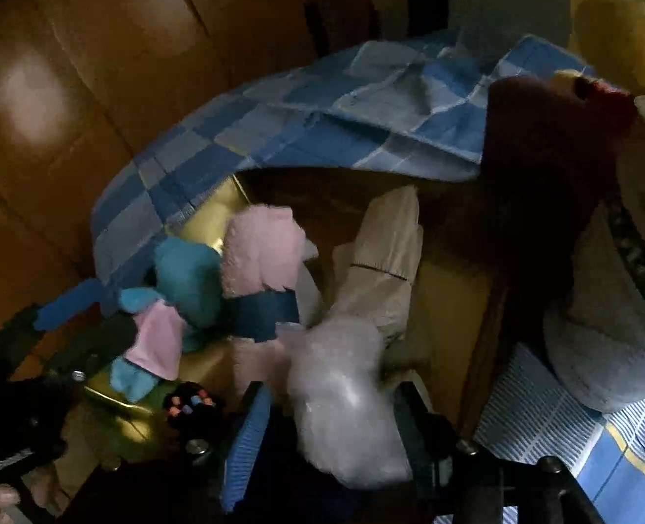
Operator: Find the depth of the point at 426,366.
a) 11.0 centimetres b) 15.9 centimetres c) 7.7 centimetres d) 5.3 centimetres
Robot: b
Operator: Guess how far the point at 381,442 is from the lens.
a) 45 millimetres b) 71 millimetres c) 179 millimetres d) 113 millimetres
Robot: d
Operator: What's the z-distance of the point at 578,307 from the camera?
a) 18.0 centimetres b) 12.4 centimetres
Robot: b
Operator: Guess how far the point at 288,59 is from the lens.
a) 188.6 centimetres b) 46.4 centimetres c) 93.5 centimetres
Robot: c
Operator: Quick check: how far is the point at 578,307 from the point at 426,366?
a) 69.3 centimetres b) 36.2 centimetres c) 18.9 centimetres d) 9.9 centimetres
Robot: d
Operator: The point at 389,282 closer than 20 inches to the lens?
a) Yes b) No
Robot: a
